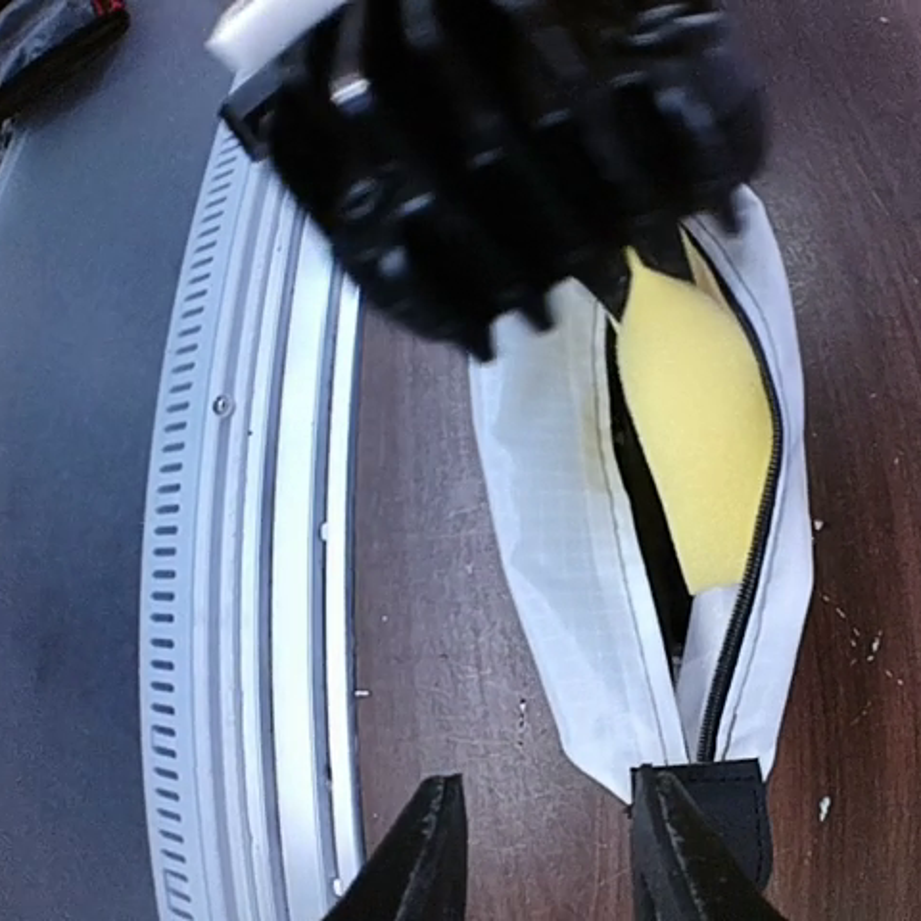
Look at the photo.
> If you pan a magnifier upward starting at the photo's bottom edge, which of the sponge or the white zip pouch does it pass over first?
the white zip pouch
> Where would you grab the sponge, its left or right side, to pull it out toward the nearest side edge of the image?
right
